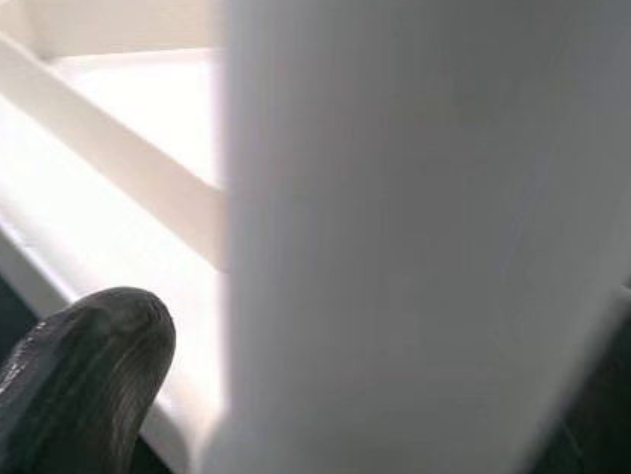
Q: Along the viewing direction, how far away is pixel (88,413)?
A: 2.6 inches
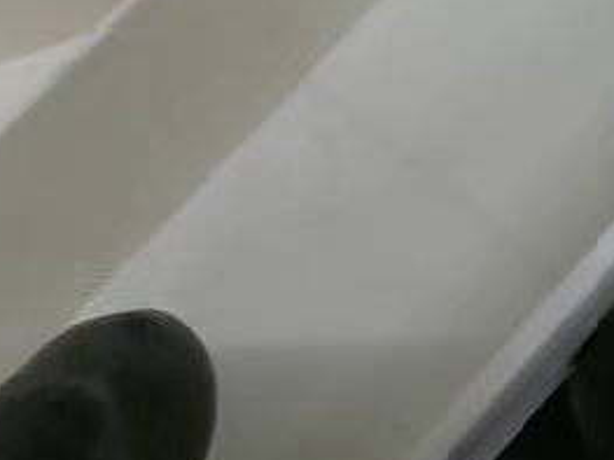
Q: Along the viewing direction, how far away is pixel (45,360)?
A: 3.1 inches
